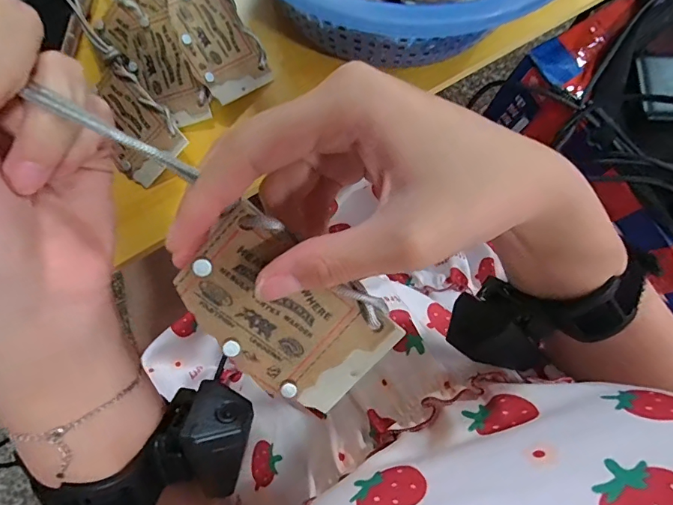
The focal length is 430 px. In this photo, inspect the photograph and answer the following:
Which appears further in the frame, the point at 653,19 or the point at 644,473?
the point at 653,19

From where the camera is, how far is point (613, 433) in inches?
6.72

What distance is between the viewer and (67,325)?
0.156 meters

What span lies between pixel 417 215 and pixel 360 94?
0.042 meters

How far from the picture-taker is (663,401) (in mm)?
183

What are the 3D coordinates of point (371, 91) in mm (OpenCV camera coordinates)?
(11, -51, 136)

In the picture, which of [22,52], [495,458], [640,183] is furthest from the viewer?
[640,183]

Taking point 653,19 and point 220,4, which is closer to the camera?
point 220,4

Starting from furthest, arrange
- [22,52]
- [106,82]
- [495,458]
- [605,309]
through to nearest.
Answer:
[106,82], [605,309], [495,458], [22,52]

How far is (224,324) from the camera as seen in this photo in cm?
16.7

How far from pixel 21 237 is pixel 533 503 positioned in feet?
0.636

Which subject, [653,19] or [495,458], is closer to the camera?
[495,458]

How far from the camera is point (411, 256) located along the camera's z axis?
5.49 inches

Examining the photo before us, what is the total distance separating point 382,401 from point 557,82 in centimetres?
35.7

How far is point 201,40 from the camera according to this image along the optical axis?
1.073 ft

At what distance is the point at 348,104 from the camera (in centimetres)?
13.3

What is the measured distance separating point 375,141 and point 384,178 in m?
0.013

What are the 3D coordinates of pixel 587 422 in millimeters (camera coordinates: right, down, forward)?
(106, 71, 180)

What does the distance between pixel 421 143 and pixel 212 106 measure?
25.1cm

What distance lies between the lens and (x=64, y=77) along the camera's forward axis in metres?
0.140

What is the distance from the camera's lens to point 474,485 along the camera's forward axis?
16.2 centimetres

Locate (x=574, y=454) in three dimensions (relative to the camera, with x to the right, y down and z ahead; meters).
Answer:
(0.091, 0.078, 0.165)

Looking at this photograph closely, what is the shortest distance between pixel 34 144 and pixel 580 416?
233mm
